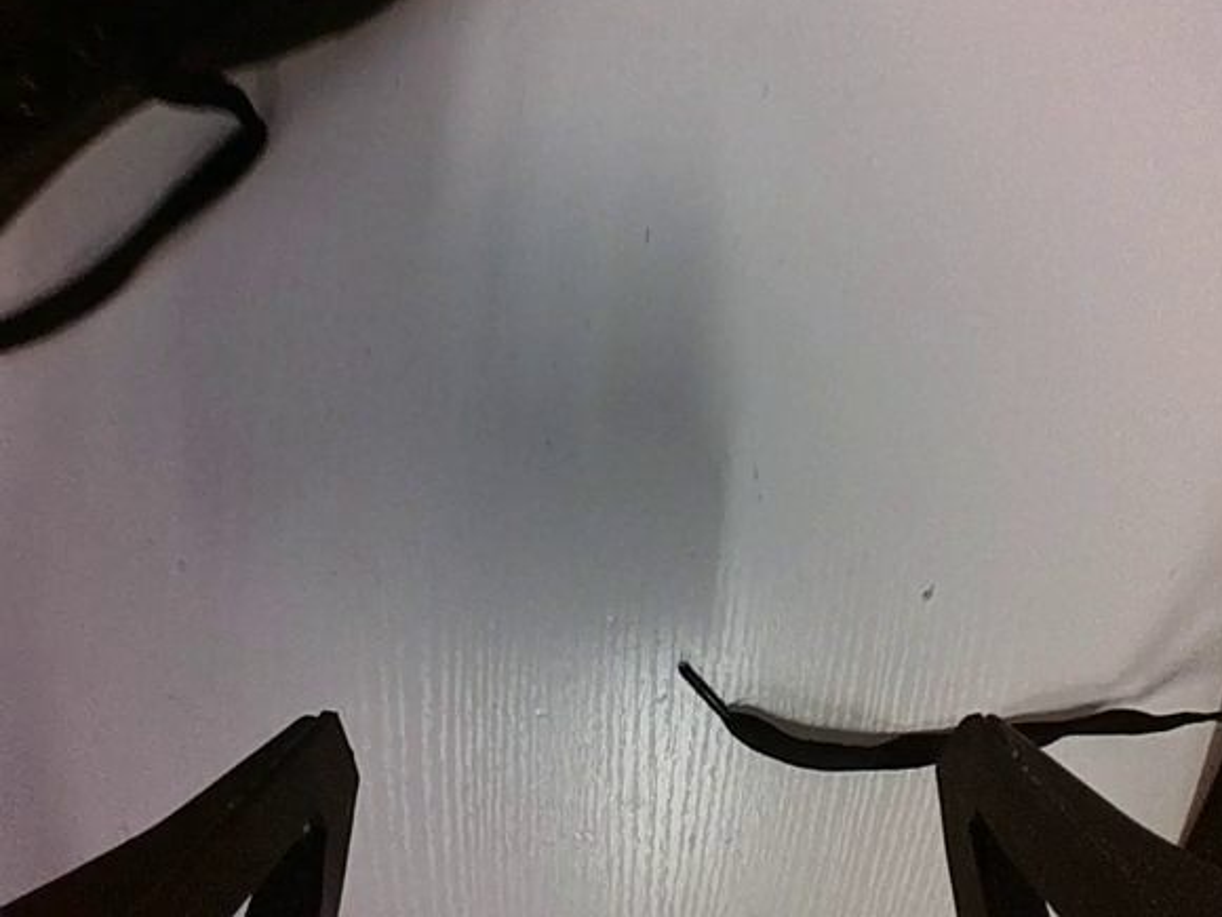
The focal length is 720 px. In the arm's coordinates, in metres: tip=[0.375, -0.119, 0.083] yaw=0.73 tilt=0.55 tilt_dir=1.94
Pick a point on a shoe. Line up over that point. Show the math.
Shoe: at (129, 1)
Where the gripper would land: (592, 626)
Offset right in the image ≈ -0.116 m
Offset up in the image ≈ 0.145 m
Image right, in the arm's axes = (cos(yaw), sin(yaw)) = (cos(0.73), sin(0.73)) = (0.745, 0.667)
Image up, in the arm's axes = (-sin(yaw), cos(yaw)) = (-0.667, 0.745)
Move = offset right * image right + offset up * image up = -0.116 * (0.745, 0.667) + 0.145 * (-0.667, 0.745) = (-0.183, 0.031) m
Target = tip + move = (0.375, -0.119) + (-0.183, 0.031) = (0.192, -0.088) m
Length of the move = sqrt((-0.183)^2 + 0.031^2) = 0.186 m
Already lined up (within 0.02 m)? 0.186 >= 0.02, so no
